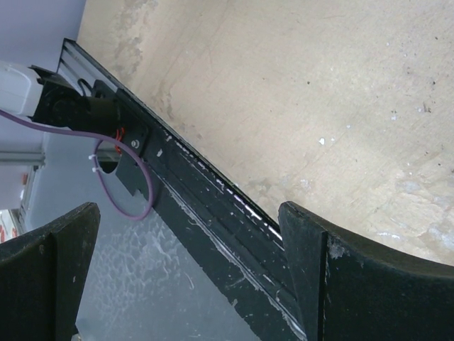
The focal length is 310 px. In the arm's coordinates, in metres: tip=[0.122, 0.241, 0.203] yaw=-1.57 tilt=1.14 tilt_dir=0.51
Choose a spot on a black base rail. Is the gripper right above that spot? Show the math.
Black base rail: at (197, 185)
Where the gripper would land: (341, 194)
Offset right in the picture ≈ -0.181 m
Offset up in the picture ≈ 0.006 m
Picture right, in the arm's axes = (cos(yaw), sin(yaw)) = (cos(-1.57), sin(-1.57)) = (0.001, -1.000)
Picture up, in the arm's axes = (-sin(yaw), cos(yaw)) = (1.000, 0.001)
Move = offset right × picture right + offset up × picture up = -0.181 × (0.001, -1.000) + 0.006 × (1.000, 0.001) = (0.006, 0.181) m
New position = tip + move = (0.122, 0.241) + (0.006, 0.181) = (0.128, 0.422) m
Distance to move = √(0.006² + 0.181²) = 0.181 m
Lined up (within 0.02 m)? 0.181 ≥ 0.02, so no
